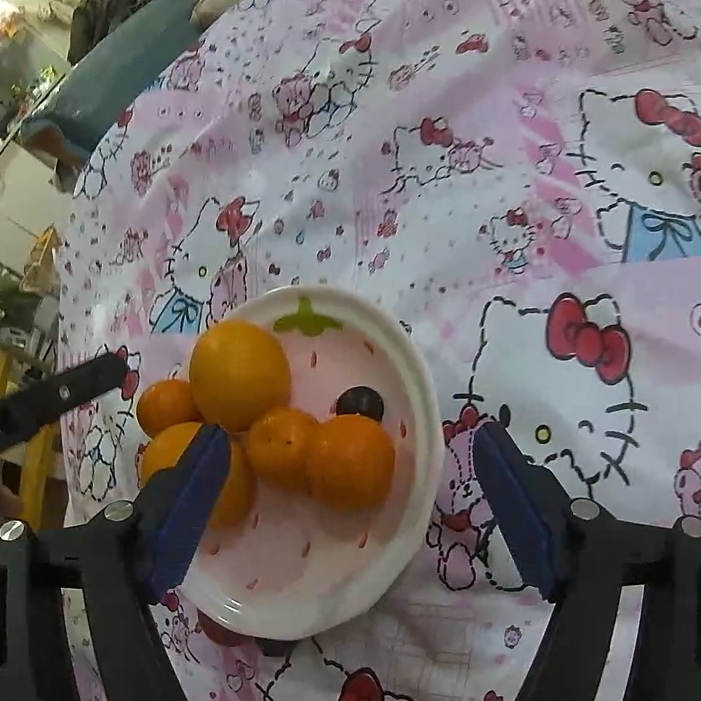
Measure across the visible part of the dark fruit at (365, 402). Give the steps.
Real size ≈ 2.4 cm
Edge pixels: (337, 398), (384, 406)
Apparent size = sqrt((384 - 337)^2 + (406 - 398)^2) = 48 px
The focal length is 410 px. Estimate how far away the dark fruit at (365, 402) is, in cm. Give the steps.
Depth = focal length * real size / apparent size = 410 * 2.4 / 48 = 20.5 cm
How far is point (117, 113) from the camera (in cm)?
41.1
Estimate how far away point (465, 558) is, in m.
0.150
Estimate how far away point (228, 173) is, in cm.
35.3
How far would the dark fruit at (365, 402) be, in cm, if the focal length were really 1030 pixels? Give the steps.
Depth = focal length * real size / apparent size = 1030 * 2.4 / 48 = 51.5 cm
